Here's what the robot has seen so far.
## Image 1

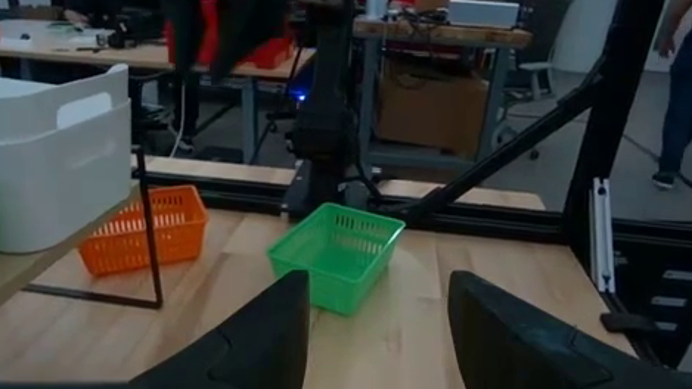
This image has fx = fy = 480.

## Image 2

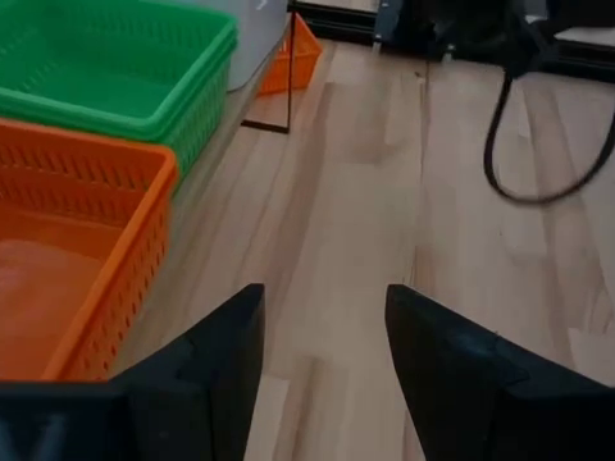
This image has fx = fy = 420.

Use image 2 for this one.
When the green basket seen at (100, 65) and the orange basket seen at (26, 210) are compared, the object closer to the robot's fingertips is the orange basket.
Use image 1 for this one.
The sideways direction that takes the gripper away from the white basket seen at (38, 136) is right.
